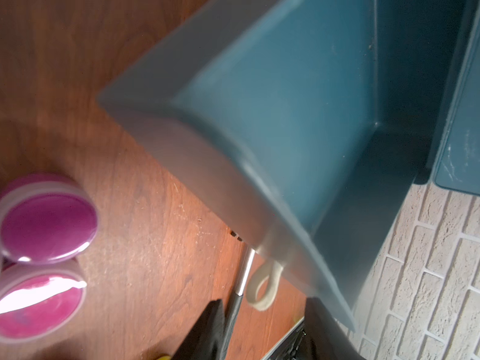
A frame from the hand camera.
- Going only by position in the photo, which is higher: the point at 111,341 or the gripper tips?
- The gripper tips
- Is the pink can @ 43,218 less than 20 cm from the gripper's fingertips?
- Yep
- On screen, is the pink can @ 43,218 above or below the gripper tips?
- Above
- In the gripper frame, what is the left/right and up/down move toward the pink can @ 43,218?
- Left 9.7 cm; up 3.7 cm
